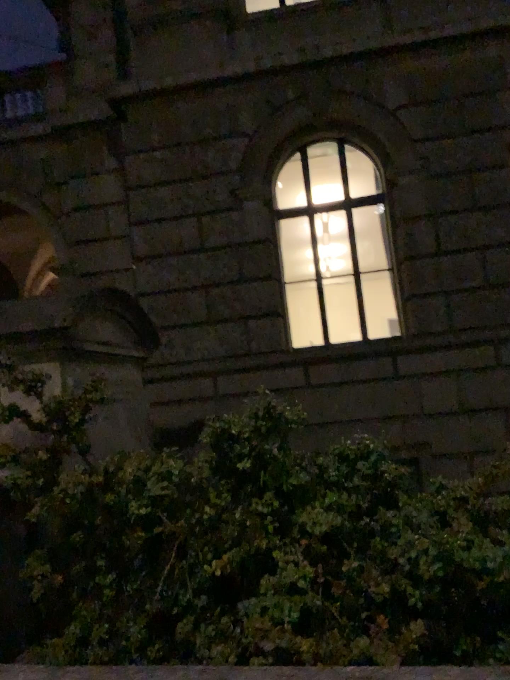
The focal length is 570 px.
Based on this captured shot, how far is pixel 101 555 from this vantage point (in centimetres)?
212

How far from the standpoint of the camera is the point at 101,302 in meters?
4.27

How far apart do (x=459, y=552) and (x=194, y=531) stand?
684mm

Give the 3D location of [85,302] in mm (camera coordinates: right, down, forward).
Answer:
(-1208, -213, 4066)

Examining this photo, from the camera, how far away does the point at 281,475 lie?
1.62 m

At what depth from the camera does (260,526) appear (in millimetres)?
1554

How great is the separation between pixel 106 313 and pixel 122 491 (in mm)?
2990

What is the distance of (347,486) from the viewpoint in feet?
5.81

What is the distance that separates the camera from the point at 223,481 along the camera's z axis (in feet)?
5.47

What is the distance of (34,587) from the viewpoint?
8.02 feet

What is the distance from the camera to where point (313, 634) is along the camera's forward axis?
4.31 feet

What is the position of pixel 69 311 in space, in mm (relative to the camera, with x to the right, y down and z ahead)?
(-1234, -146, 3797)

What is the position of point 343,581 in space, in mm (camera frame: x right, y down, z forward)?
(223, 625, 1426)

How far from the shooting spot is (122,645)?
5.83 ft
